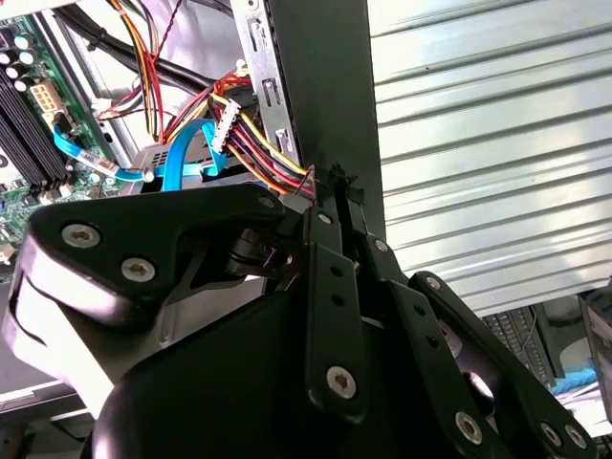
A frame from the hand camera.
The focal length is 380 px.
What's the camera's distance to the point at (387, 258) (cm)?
12.4 centimetres
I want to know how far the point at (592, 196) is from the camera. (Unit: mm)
441 millimetres
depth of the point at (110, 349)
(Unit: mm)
66 millimetres
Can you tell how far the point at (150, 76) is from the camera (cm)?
22.8 centimetres
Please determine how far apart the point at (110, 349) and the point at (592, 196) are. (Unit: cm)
53.2 centimetres
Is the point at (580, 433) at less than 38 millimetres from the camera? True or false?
false
